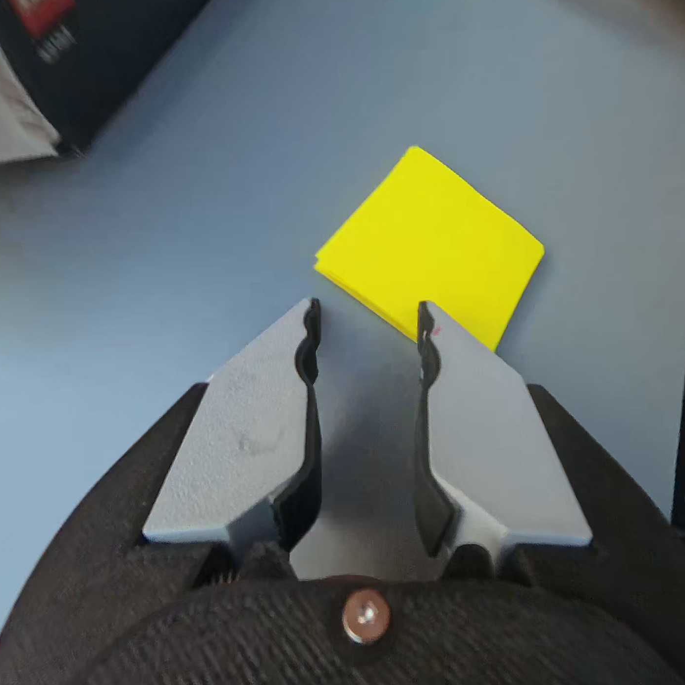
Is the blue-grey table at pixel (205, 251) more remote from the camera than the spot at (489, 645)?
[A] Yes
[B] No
A
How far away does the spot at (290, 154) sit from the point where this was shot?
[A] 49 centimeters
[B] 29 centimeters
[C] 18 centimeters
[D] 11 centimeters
C
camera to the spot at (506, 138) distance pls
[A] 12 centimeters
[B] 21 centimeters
B
